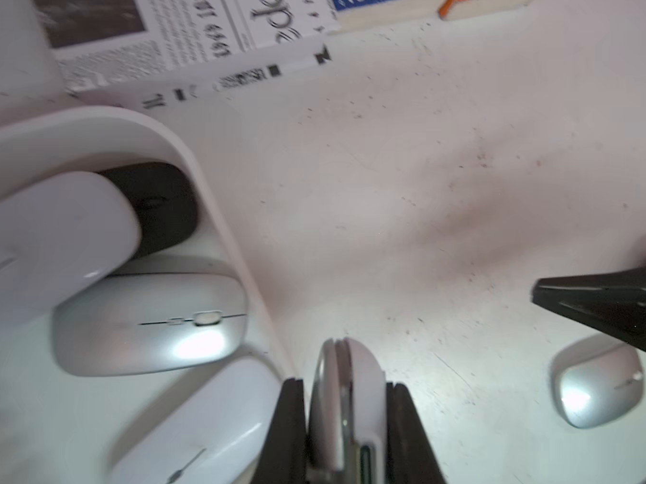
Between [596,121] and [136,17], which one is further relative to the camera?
[596,121]

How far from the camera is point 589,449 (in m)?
0.290

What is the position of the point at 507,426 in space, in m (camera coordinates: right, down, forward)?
(0.168, 0.155, 0.279)

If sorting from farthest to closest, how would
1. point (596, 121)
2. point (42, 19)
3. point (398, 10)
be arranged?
point (596, 121) > point (398, 10) > point (42, 19)

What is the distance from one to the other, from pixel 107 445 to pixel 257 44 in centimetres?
26.6

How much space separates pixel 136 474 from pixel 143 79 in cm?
23.5

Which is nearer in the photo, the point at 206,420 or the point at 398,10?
the point at 206,420

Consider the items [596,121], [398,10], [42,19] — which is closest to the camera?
[42,19]

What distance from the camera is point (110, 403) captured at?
235 millimetres

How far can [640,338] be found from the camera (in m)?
0.164

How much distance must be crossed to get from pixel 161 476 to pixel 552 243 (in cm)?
37.0

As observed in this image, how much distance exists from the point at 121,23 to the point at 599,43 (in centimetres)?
48.9

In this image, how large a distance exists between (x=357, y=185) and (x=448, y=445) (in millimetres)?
220

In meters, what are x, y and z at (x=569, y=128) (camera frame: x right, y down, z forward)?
(0.276, -0.119, 0.317)

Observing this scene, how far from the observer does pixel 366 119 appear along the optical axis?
27.9cm

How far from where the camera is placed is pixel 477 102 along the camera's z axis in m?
0.300

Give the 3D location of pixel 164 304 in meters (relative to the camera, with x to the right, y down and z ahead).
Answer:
(-0.097, 0.036, 0.220)

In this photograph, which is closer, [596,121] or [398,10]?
[398,10]

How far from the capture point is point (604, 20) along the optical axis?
0.340m

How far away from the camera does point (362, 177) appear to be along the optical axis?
27.4 cm

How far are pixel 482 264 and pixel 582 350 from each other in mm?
137

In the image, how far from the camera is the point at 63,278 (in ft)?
0.661

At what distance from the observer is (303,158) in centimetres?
26.8
